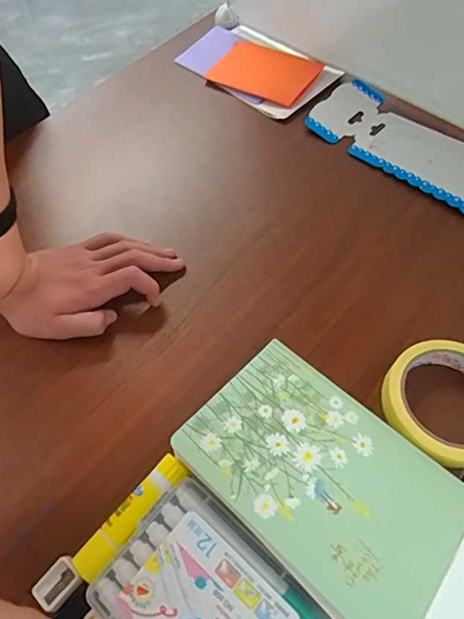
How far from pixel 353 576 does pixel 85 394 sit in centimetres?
24.5

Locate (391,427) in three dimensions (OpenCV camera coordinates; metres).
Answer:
(0.125, 0.092, 0.385)

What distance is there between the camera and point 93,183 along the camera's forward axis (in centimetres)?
54.4

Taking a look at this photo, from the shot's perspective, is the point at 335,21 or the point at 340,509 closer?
the point at 340,509

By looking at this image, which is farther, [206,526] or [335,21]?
[335,21]

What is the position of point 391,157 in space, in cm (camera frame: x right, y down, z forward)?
(17.8, -17.1, 53.0)

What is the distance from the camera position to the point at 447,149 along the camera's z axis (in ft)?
1.737

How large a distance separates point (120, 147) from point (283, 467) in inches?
16.67

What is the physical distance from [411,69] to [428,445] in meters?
0.394

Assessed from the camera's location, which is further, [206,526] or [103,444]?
[103,444]

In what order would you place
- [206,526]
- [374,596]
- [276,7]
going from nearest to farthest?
[374,596]
[206,526]
[276,7]

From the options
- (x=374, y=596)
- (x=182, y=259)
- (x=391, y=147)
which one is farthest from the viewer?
(x=391, y=147)

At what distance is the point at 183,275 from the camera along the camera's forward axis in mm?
472

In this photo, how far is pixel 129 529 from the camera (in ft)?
1.128

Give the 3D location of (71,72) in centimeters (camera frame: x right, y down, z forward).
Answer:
(-66.0, -97.4, 185.5)

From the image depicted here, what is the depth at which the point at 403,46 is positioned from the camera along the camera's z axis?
1.624ft

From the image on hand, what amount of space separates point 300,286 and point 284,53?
14.07 inches

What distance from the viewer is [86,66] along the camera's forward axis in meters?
1.853

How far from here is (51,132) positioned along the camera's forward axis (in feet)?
1.946

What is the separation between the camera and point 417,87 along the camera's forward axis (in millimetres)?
531

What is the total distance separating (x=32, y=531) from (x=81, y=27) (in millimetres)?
2128

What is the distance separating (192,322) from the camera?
0.449 m

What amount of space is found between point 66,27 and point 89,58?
0.719 ft
